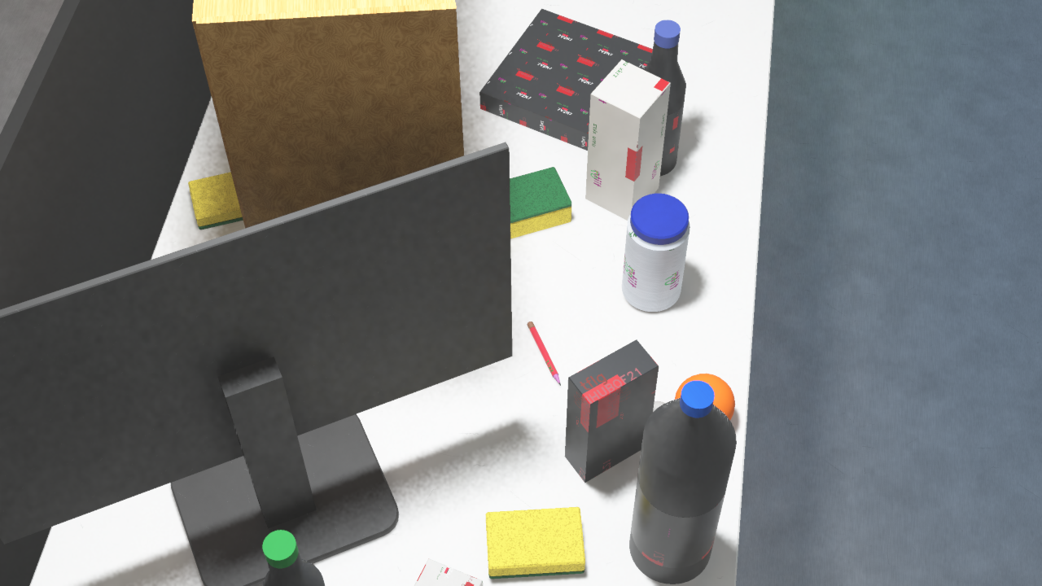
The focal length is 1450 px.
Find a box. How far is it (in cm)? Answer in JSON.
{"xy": [626, 137], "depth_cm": 169.6}
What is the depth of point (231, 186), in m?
1.82
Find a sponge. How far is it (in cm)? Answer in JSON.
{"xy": [538, 202], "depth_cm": 178.3}
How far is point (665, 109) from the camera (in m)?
1.72
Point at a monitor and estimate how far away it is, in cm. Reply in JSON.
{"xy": [257, 367], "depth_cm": 135.7}
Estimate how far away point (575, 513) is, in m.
1.55
